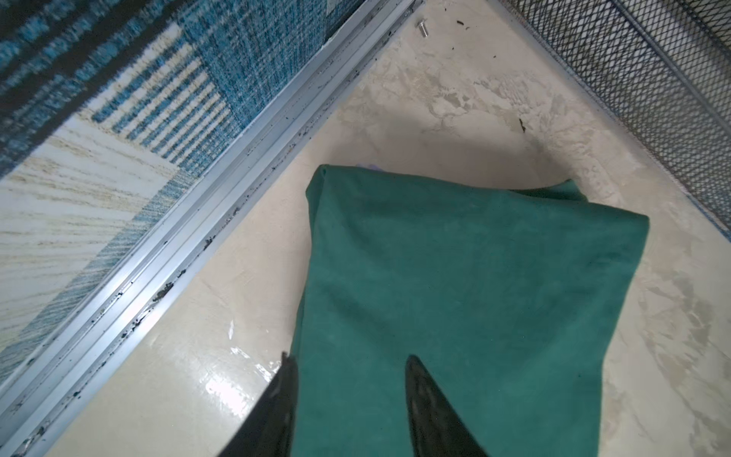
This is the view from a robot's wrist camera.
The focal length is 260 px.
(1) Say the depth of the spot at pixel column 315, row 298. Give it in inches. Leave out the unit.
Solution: 7.3
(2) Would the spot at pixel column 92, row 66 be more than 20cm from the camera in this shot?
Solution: no
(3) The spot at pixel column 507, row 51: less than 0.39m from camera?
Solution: yes
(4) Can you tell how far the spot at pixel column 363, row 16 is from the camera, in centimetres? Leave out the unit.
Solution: 26.9
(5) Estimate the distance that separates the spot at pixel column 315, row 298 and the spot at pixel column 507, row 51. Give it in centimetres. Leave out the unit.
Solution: 32.2
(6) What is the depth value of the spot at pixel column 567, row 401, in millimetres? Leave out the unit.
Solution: 205
